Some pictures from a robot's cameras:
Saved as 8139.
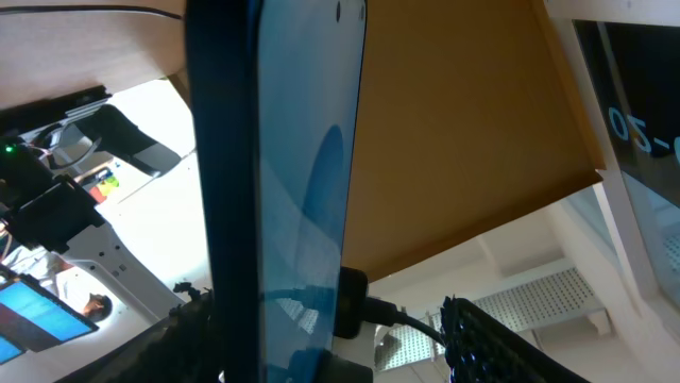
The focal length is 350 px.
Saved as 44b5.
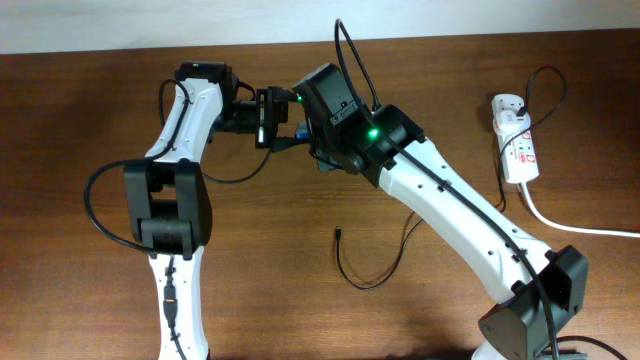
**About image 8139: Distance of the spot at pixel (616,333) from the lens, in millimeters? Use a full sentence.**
The spot at pixel (616,333) has a depth from the camera of 2553 millimeters.

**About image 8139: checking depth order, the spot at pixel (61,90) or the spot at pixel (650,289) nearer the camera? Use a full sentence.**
Of the spot at pixel (61,90) and the spot at pixel (650,289), the lower depth value goes to the spot at pixel (61,90).

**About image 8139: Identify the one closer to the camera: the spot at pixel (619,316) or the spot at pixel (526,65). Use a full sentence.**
Between the spot at pixel (619,316) and the spot at pixel (526,65), the one closer to the camera is the spot at pixel (526,65).

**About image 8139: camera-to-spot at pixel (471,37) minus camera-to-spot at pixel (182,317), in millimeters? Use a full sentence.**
The range offset of the spot at pixel (471,37) beyond the spot at pixel (182,317) is 701 millimeters.

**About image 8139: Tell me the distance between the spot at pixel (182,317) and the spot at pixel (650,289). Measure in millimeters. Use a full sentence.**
The Euclidean distance from the spot at pixel (182,317) to the spot at pixel (650,289) measures 1528 millimeters.

